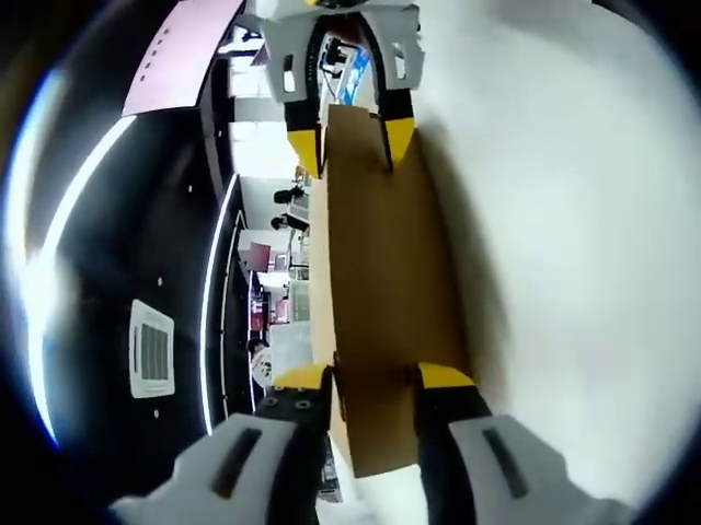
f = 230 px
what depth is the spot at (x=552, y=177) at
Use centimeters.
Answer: It's roughly 9.0 cm from the lens.
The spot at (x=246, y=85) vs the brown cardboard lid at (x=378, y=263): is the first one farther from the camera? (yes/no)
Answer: Yes
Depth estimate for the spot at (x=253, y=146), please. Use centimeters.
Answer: Estimated at 409.4 cm.
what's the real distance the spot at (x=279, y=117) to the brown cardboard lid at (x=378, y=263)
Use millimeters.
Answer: It comes to 4883 mm.
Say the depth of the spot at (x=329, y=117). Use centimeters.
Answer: Maybe 17.1 cm.
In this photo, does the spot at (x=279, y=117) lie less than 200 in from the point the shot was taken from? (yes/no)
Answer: Yes
